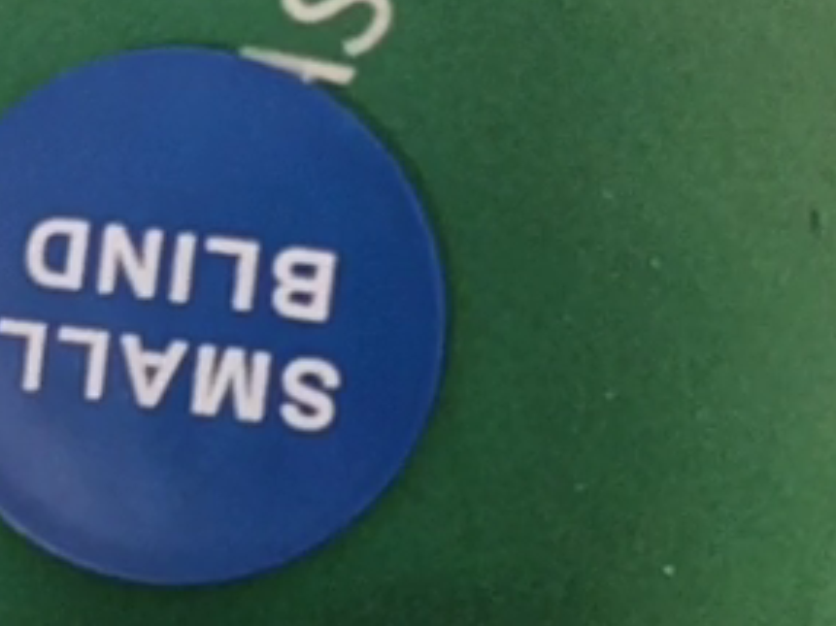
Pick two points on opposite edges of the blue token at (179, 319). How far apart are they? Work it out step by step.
Physical size ≈ 4.9 cm
Edge pixels: (179, 48), (179, 583)
Apparent size = 583 - 48 = 535 px
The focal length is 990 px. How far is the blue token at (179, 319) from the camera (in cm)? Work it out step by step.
Depth = focal length · physical size / apparent size = 990 · 4.9 / 535 = 9.1 cm
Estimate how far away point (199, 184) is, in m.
0.09
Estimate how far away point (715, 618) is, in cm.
9.4
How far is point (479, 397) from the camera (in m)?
0.09
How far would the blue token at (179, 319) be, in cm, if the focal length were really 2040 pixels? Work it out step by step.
Depth = focal length · physical size / apparent size = 2040 · 4.9 / 535 = 18.7 cm
